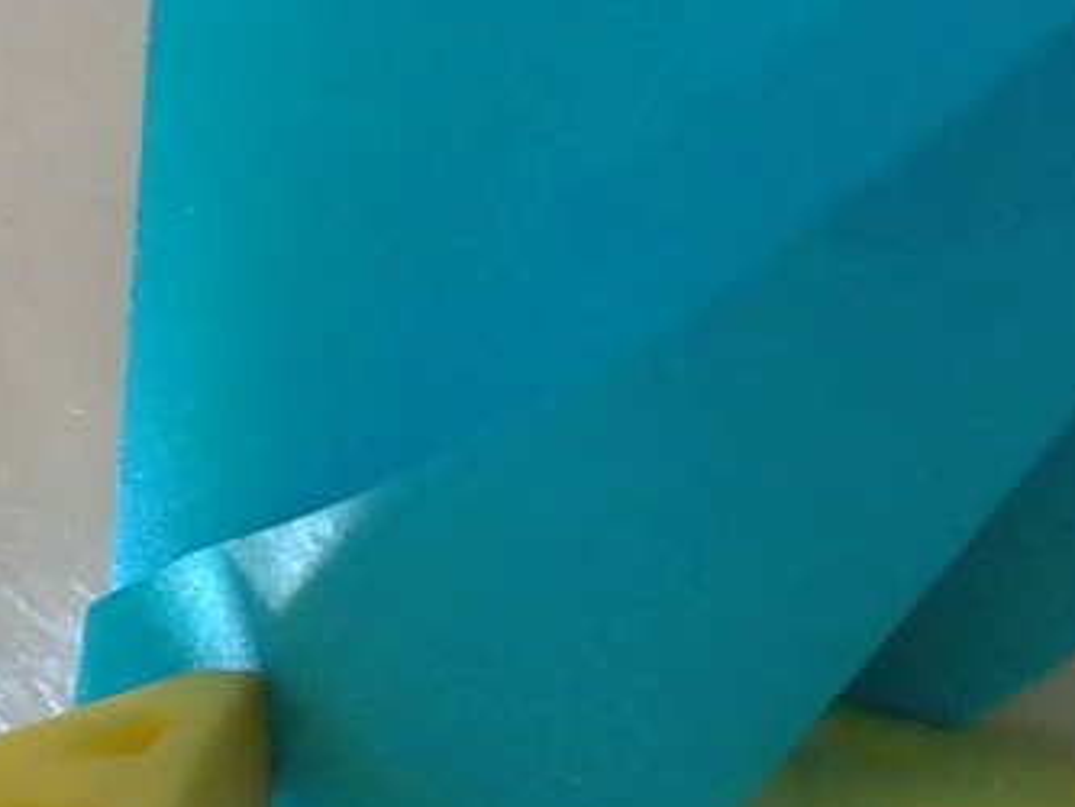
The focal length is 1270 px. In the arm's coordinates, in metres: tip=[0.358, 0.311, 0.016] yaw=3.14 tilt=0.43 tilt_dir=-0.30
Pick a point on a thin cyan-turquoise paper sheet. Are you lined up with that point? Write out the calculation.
Thin cyan-turquoise paper sheet: at (644, 250)
Going straight down, the gripper lands at: (515, 734)
Error right in the picture: about 0.007 m
Error up in the picture: about 0.038 m
Picture right, in the arm's axes = (cos(yaw), sin(yaw)) = (cos(3.14), sin(3.14)) = (-1.000, 0.002)
Picture up, in the arm's axes = (-sin(yaw), cos(yaw)) = (-0.002, -1.000)
Move = error right * picture right + error up * picture up = 0.007 * (-1.000, 0.002) + 0.038 * (-0.002, -1.000) = (-0.007, -0.038) m
Target = tip + move = (0.358, 0.311) + (-0.007, -0.038) = (0.351, 0.273) m
Length of the move = sqrt((-0.007)^2 + (-0.038)^2) = 0.039 m
Lined up (within 0.02 m)? 0.039 >= 0.02, so no
